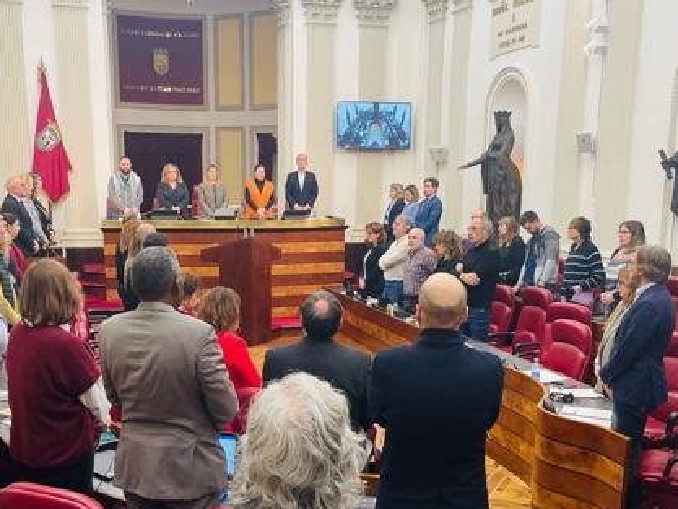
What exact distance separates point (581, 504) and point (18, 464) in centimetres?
246

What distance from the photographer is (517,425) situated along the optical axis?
13.8 ft

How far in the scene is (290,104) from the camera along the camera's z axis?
11.0m

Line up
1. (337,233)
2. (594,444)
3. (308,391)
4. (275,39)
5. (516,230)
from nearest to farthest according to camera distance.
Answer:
1. (308,391)
2. (594,444)
3. (516,230)
4. (337,233)
5. (275,39)

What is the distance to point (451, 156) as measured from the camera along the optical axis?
10436 millimetres

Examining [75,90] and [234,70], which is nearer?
[75,90]

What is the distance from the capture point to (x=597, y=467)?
10.7 feet

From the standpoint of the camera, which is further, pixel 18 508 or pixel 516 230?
pixel 516 230

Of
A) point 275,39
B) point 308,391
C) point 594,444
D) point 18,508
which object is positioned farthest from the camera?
point 275,39

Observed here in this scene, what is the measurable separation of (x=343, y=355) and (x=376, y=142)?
887 centimetres

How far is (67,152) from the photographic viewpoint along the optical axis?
9907 mm

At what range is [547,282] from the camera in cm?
651

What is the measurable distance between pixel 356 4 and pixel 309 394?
34.5 ft

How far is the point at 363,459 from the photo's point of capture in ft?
4.01

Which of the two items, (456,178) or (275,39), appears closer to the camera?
(456,178)

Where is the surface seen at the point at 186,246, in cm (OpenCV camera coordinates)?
(-165, -8, 789)

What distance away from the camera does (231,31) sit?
13.4 metres

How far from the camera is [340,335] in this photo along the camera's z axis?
23.9 ft

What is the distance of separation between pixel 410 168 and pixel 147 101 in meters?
5.15

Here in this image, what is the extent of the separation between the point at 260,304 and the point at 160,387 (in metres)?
5.49

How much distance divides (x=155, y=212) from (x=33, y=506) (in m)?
6.89

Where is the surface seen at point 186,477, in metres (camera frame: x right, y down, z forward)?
(-0.46, 0.67, 2.17)

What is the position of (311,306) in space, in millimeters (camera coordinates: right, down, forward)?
(-97, 183, 2561)
